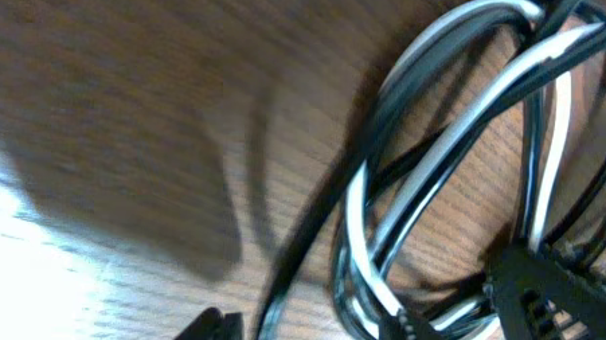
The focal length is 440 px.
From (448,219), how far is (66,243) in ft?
0.334

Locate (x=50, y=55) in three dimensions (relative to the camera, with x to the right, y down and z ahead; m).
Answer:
(-0.038, -0.017, 0.066)

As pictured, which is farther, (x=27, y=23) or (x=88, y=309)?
(x=88, y=309)

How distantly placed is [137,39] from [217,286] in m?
0.060

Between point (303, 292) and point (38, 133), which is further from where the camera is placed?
point (303, 292)

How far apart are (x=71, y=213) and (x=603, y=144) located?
0.541ft

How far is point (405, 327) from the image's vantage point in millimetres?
84

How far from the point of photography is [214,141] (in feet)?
0.279

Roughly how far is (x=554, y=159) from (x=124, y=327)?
0.131m

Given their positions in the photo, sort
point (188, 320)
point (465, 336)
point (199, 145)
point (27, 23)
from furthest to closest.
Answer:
point (465, 336)
point (188, 320)
point (199, 145)
point (27, 23)

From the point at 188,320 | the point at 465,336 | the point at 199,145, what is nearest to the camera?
the point at 199,145

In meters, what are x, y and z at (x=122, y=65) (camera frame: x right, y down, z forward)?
(-0.029, -0.017, 0.071)

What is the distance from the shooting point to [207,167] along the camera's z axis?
8.8cm

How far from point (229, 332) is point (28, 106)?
0.197ft

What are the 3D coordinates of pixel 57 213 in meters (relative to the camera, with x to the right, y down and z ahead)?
(-0.044, 0.008, 0.079)

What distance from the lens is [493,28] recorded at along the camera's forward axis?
0.100 m

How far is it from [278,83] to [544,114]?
0.279 ft

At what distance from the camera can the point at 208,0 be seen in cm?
7.2

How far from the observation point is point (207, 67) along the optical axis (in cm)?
7.7

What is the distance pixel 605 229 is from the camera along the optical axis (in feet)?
0.558

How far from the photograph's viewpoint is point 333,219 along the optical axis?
11.0 cm

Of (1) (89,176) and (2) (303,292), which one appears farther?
(2) (303,292)

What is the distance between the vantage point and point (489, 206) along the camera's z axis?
0.454ft
